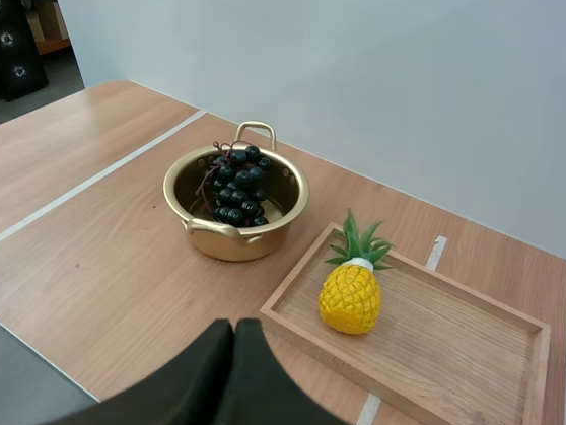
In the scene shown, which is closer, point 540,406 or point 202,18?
point 540,406

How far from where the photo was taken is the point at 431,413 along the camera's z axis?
32.9 centimetres

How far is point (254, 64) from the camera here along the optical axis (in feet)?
1.984

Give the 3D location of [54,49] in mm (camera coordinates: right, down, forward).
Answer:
(-1284, -917, 2227)

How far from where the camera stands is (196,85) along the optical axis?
2.263ft

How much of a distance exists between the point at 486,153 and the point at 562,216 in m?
0.122

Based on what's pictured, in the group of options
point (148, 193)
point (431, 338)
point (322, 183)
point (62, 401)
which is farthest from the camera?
point (62, 401)

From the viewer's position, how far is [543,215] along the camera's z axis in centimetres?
50.2

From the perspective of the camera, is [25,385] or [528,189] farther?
[25,385]

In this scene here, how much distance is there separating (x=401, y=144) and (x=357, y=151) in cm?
6.8

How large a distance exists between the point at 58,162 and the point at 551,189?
0.661 m

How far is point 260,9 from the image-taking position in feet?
1.799

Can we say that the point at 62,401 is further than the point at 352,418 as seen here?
Yes

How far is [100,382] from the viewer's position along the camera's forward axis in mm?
343

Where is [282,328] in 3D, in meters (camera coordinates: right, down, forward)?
(-0.001, 0.113, 0.382)

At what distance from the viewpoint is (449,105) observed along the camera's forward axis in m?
0.489

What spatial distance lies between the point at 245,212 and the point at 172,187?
8.6 cm

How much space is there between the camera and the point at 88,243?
18.17 inches

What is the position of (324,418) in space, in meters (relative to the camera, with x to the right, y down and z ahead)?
(0.006, 0.032, 0.060)

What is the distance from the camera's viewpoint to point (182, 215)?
15.96 inches

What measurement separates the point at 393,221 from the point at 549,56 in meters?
0.249

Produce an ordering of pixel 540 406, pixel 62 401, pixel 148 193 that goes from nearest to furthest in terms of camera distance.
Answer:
pixel 540 406 → pixel 148 193 → pixel 62 401

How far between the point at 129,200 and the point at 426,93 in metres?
0.406
